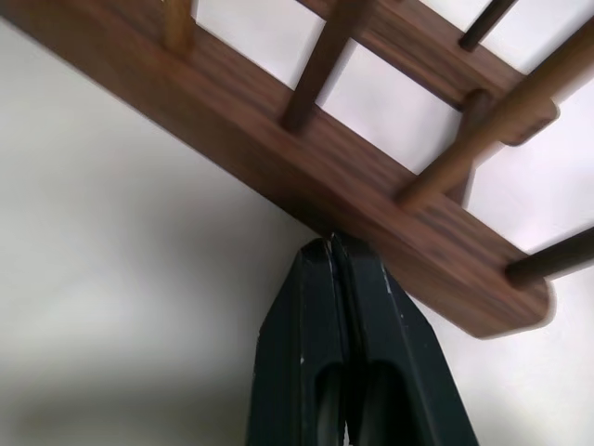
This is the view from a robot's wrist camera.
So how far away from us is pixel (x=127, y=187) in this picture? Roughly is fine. About 10 cm from the camera.
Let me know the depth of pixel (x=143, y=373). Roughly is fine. It's about 8 cm away.
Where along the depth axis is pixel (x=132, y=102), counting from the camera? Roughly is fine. 10 cm, roughly.
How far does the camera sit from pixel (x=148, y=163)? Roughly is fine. Maybe 10 cm.
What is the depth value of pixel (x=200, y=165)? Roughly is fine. About 10 cm.
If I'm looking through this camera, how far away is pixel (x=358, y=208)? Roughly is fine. Roughly 9 cm from the viewpoint.
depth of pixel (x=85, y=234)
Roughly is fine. Approximately 9 cm.
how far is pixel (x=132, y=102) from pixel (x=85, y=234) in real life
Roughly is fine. About 4 cm.
